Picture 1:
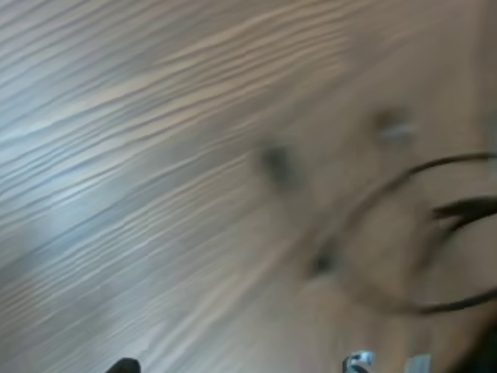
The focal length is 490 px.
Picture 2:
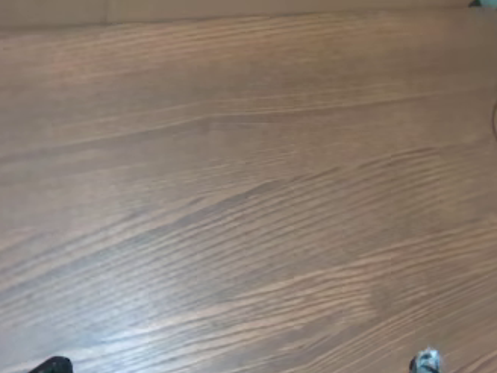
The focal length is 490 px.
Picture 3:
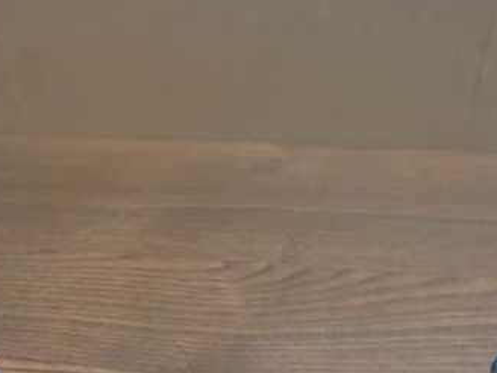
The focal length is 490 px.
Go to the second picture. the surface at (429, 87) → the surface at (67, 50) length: 53.8 cm
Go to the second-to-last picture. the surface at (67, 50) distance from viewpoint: 59.6 cm
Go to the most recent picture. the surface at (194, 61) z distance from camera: 59.9 cm
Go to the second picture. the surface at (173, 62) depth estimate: 64.1 cm
